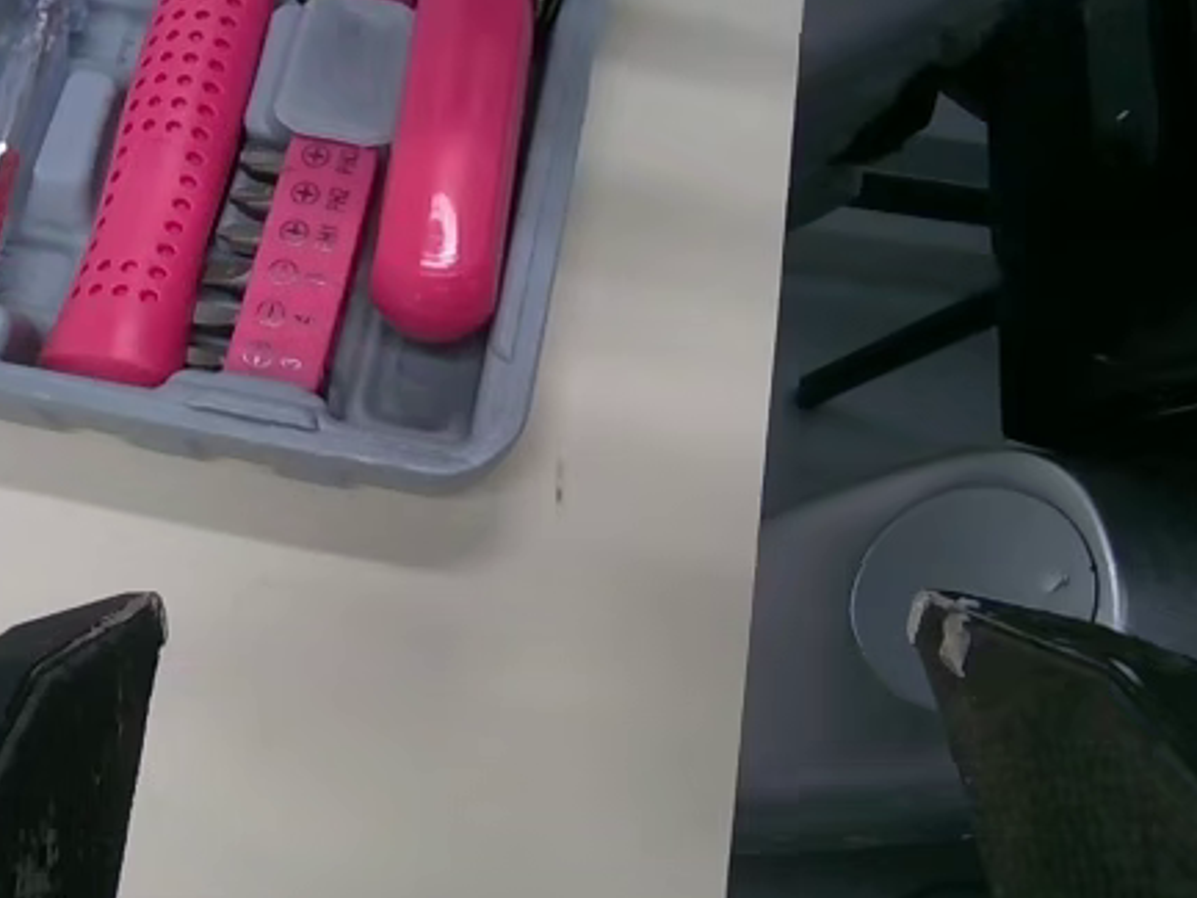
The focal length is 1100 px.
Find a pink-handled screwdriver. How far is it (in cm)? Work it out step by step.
Location: (128, 310)
Edge pixels: (128, 100), (239, 135)
Size in the image = sqrt((239 - 128)^2 + (135 - 100)^2) = 116 px
Physical size: about 2.0 cm
Depth = focal length * physical size / size in the image = 1100 * 2.0 / 116 = 19.0 cm
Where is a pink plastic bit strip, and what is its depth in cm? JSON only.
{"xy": [308, 258], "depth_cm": 18.2}
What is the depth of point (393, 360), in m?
0.19
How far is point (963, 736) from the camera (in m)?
0.09
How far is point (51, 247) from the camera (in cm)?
18.9
